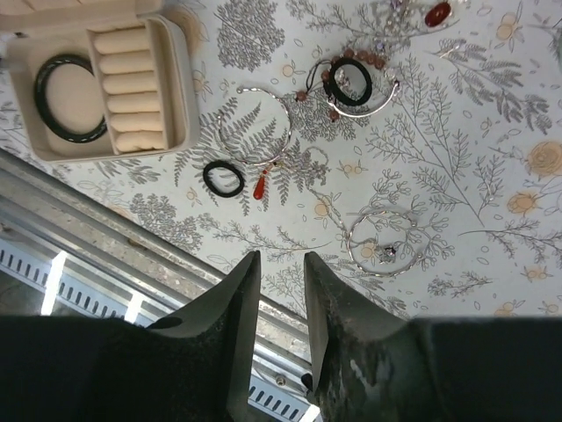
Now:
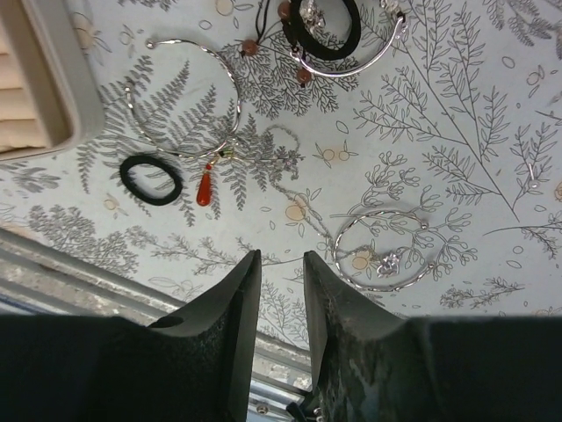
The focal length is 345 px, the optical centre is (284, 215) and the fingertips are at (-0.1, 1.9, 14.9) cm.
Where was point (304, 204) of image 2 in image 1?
[328, 203]
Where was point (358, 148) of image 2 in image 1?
[368, 165]
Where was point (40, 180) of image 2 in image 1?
[146, 175]
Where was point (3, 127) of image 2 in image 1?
[140, 135]
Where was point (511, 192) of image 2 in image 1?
[476, 203]
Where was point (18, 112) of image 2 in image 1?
[152, 126]
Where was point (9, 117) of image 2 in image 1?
[146, 129]
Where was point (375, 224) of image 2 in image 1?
[378, 222]
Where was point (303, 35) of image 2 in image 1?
[336, 90]
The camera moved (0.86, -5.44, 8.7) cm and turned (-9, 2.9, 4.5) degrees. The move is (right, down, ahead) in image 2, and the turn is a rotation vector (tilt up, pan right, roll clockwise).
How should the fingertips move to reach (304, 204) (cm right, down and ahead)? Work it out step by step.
Same point in image 1: (328, 203)
Lens distortion: small
Without the rotation = (328, 203) rotated by (9, -2.9, -4.5) degrees = (308, 145)
Disparity in y = 145 − 204 = -59 px
Pixels from centre = 145 − 215 = -70 px
Depth = (focal length × move down − pixels from centre × move ahead) / disparity = (345 × (-5.44) − (-70) × 8.7) / (-59) = (-1876.8 − (-609)) / (-59) = -1267.8 / (-59) = 21.5 cm
Right of the camera = (x − centre x) × depth / focal length = (304 − 284) × 21.5 / 345 = 1.2 cm
Down from the camera = (y − centre y) × depth / focal length = (204 − 215) × 21.5 / 345 = -0.7 cm
Offset = (right, down, depth) − fingertips = (1.2, -0.7, 21.5) − (-0.1, 1.9, 14.9) = (1.3, -2.6, 6.6) cm
Between the fingers? no
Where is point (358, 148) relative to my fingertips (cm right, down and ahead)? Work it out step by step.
Same point in image 1: (368, 165)
Lens distortion: small
Without the rotation = (368, 165) rotated by (9, -2.9, -4.5) degrees = (346, 103)
Disparity in y = 103 − 148 = -45 px
Pixels from centre = 103 − 215 = -112 px
Depth = (focal length × move down − pixels from centre × move ahead) / disparity = (345 × (-5.44) − (-112) × 8.7) / (-45) = (-1876.8 − (-974.4)) / (-45) = -902.4 / (-45) = 20.1 cm
Right of the camera = (x − centre x) × depth / focal length = (358 − 284) × 20.1 / 345 = 4.3 cm
Down from the camera = (y − centre y) × depth / focal length = (148 − 215) × 20.1 / 345 = -3.9 cm
Offset = (right, down, depth) − fingertips = (4.3, -3.9, 20.1) − (-0.1, 1.9, 14.9) = (4.4, -5.8, 5.2) cm
Between the fingers? no
